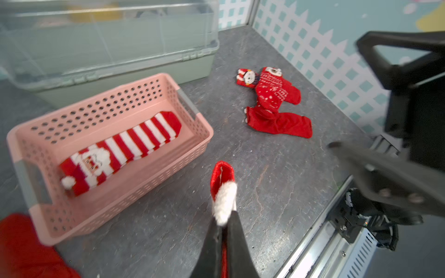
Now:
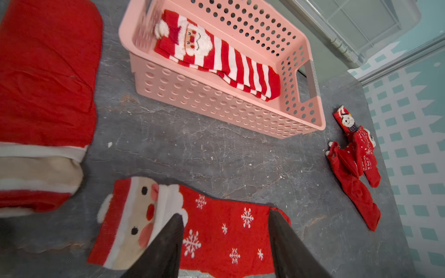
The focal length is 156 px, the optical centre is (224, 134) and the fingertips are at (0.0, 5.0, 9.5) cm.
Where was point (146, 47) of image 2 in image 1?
[68, 206]
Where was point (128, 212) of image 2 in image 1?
out of view
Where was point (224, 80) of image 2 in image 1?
[136, 160]
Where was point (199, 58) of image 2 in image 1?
[107, 169]
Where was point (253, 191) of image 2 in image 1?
[206, 205]
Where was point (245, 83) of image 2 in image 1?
[150, 148]
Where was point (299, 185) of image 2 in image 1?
[237, 166]
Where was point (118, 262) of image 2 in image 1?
out of view
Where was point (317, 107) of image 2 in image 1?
[201, 122]
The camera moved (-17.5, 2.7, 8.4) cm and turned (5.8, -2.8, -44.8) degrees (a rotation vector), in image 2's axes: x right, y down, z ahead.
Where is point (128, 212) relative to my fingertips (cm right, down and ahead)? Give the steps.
In image 1: out of view, so can't triangulate
Depth ≈ 15.0 cm
Right of the camera ≈ -9.3 cm
Down from the camera ≈ 7.0 cm
From the fingertips = (right, down, depth) - fingertips = (-9.3, 7.0, 15.0) - (0.0, 5.0, 9.5) = (-9.3, 2.0, 5.5) cm
If I closed now, would that point be between the fingertips? no
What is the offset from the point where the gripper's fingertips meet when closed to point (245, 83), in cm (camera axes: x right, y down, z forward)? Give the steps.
In image 1: (150, 148)
Lens distortion: small
Without the rotation = (150, 148) rotated by (-5.8, 2.8, 44.8) degrees = (164, 110)
Disparity in x = 164 - 245 = -81 px
Pixels from centre = 164 - 224 = -60 px
Depth = (focal length · move right - pixels from centre · move ahead) / disparity = (156 · (-17.5) - (-60) · 8.4) / (-81) = (-2730 - (-504)) / (-81) = -2226 / (-81) = 27.5 cm
Right of the camera ≈ 3.7 cm
Down from the camera ≈ -8.5 cm
From the fingertips = (right, down, depth) - fingertips = (3.7, -8.5, 27.5) - (0.0, 5.0, 9.5) = (3.7, -13.5, 18.0) cm
If I closed now, would that point be between the fingertips? no
